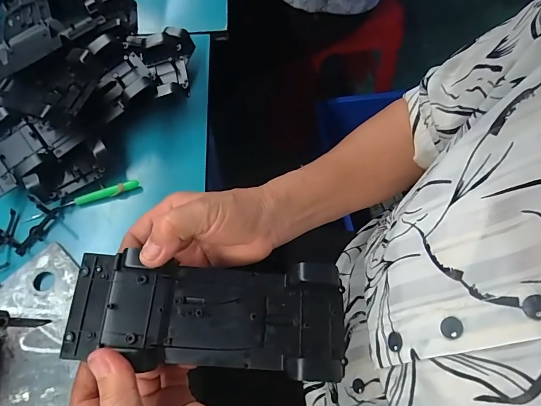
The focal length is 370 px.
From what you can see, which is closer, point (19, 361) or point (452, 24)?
point (19, 361)

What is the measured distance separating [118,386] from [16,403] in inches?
5.29

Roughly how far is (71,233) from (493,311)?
0.367 metres

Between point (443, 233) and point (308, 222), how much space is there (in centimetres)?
12.2

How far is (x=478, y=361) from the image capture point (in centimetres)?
19.6

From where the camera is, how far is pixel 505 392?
179 mm

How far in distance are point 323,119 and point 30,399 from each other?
94.9cm

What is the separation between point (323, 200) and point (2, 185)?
1.020 feet

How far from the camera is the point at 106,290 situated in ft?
0.862

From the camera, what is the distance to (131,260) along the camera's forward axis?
0.260 metres

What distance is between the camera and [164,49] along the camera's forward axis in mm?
411

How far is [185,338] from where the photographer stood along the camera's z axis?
10.26 inches

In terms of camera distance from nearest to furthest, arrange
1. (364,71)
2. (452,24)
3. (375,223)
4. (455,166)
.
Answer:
(455,166) → (375,223) → (364,71) → (452,24)

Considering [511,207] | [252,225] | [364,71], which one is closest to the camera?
[511,207]

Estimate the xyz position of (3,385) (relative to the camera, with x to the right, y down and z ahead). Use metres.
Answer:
(-0.214, 0.145, 0.293)

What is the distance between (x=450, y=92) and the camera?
31.2 centimetres

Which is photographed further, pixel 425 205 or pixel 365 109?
pixel 365 109

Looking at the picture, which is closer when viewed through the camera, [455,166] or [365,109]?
[455,166]

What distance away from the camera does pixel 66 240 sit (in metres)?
0.366

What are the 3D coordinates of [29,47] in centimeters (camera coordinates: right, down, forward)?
(-25.7, -16.6, 39.2)

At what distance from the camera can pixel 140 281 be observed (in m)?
0.264

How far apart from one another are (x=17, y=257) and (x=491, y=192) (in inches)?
15.48

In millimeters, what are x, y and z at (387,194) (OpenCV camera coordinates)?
(119, -9, 373)
